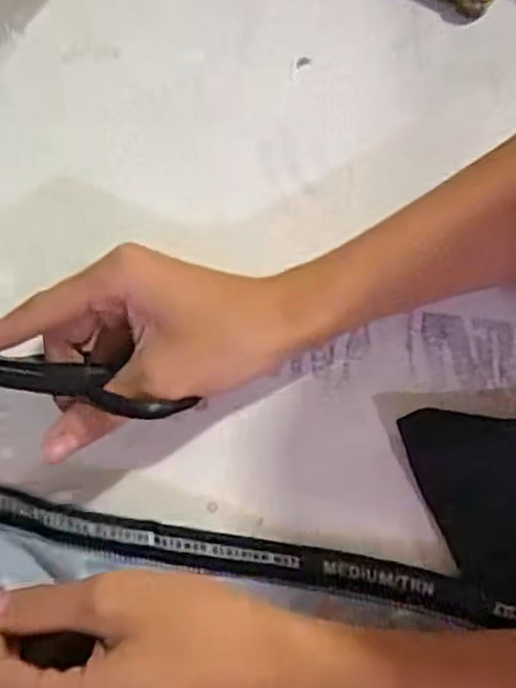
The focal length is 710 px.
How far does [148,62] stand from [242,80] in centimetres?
5.7

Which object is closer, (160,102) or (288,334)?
(288,334)

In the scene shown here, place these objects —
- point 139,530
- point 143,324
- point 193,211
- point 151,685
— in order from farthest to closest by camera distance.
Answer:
point 193,211 → point 139,530 → point 143,324 → point 151,685

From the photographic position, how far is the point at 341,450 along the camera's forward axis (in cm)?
35.8

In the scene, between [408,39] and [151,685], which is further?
[408,39]

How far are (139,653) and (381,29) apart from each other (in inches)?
13.66

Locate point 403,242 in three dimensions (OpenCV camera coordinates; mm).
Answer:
(67, -47, 330)

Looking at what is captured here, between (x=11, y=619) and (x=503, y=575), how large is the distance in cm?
21.4

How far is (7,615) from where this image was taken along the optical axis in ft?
0.965

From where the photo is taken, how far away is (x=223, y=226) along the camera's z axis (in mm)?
388

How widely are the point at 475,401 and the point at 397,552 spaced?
0.279 feet

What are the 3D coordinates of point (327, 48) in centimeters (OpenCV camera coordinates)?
(4.1, -17.3, 40.4)

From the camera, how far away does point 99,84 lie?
1.307ft

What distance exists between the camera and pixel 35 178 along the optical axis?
38.5cm

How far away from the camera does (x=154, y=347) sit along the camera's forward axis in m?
0.306

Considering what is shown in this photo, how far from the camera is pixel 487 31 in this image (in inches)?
16.13

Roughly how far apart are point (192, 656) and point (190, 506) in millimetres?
82

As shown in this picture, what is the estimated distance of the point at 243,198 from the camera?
0.389m

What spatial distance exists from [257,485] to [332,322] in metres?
0.090

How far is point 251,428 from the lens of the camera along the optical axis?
359 millimetres

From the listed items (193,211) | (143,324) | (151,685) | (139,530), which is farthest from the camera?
(193,211)

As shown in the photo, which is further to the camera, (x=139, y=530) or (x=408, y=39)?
(x=408, y=39)

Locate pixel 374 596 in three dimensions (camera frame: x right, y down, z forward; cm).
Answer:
(5.3, 11.4, 33.6)
